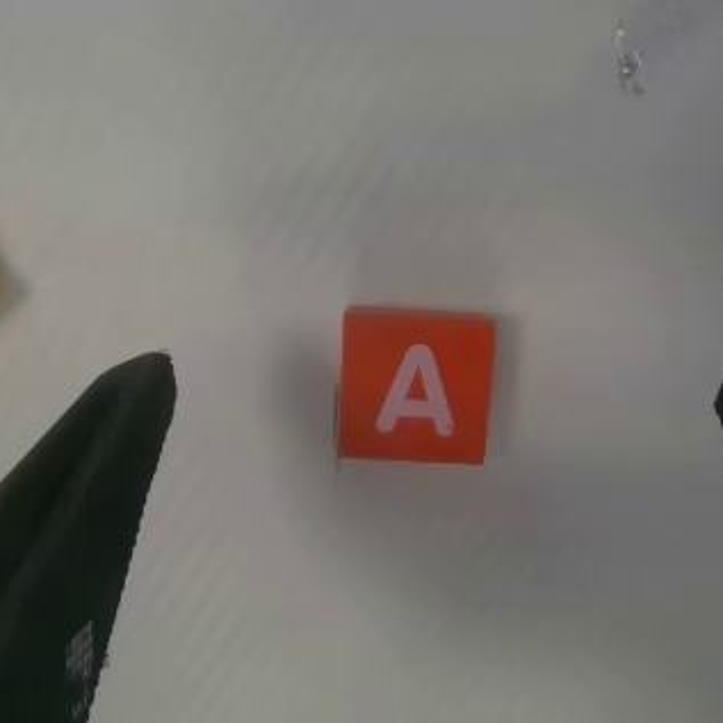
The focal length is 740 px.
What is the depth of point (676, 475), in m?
0.165
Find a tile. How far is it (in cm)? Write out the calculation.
Pixel: (420, 386)
Endpoints: (343, 382), (491, 389)
Size in pixels = sqrt((491 - 343)**2 + (389 - 382)**2) = 148 px
True size ~ 2.9 cm
Depth = focal length * true size / size in pixels = 740 * 2.9 / 148 = 14.5 cm
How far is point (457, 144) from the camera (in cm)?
14.8
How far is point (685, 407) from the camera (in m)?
0.161
